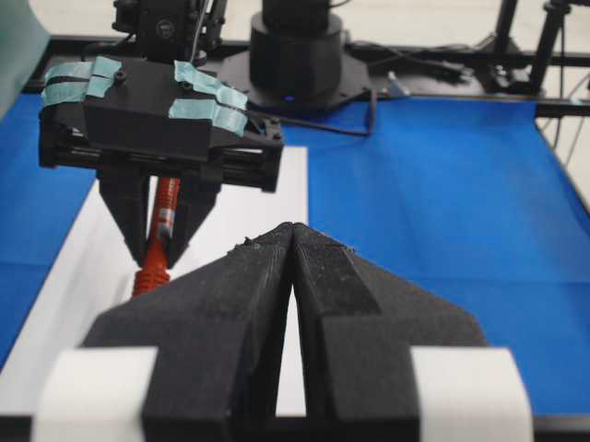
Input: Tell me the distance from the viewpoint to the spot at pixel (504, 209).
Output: 57.4 centimetres
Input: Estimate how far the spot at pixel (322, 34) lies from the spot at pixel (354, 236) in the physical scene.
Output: 29.0 centimetres
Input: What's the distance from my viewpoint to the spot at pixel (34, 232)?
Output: 52.5 centimetres
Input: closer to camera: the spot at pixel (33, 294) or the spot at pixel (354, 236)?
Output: the spot at pixel (33, 294)
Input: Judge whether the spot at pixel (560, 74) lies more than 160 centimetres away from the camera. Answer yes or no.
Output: no
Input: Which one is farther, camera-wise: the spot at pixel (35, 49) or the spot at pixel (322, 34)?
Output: the spot at pixel (35, 49)
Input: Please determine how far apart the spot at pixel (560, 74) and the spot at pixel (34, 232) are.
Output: 73.7 centimetres
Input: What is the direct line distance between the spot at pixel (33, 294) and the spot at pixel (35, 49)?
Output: 47.9 centimetres
